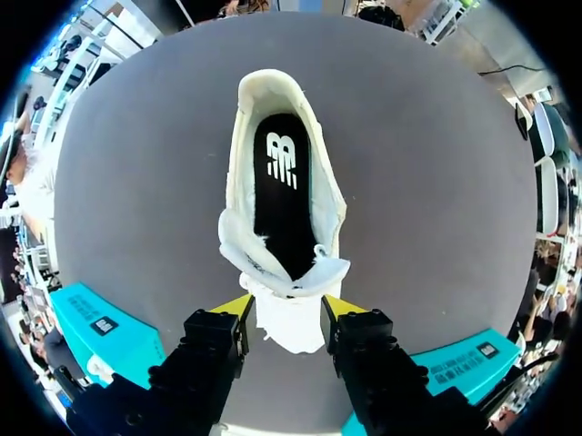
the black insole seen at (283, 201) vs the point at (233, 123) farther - The point at (233, 123)
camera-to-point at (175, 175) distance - 23.7 centimeters
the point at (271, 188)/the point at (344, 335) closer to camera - The point at (344, 335)
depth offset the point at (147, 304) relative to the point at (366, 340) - 19.2 centimeters
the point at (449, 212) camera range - 21.5 centimeters
